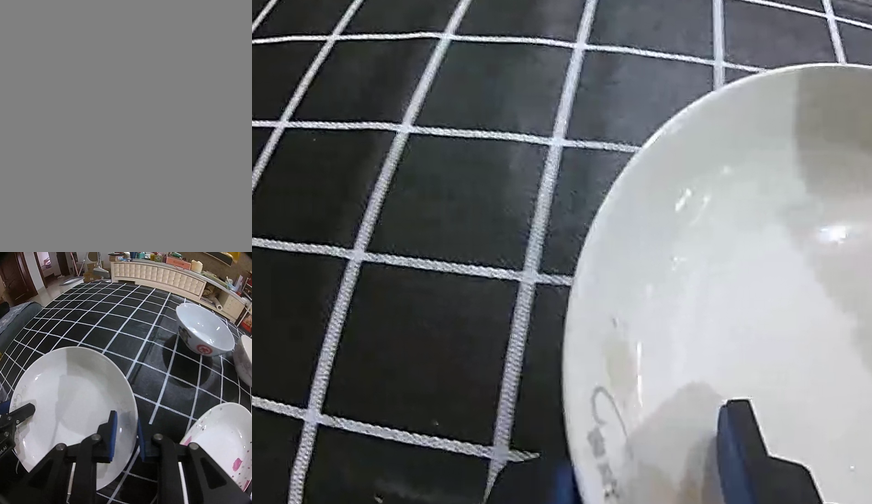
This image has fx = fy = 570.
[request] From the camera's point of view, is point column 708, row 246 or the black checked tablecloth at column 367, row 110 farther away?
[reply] The black checked tablecloth at column 367, row 110.
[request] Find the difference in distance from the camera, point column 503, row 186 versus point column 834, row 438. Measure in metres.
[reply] Approximately 0.043 m.
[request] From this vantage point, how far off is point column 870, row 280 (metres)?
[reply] Approximately 0.139 m.
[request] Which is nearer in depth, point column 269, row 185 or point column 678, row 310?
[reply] Point column 678, row 310.
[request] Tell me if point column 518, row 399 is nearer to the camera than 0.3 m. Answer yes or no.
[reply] Yes.
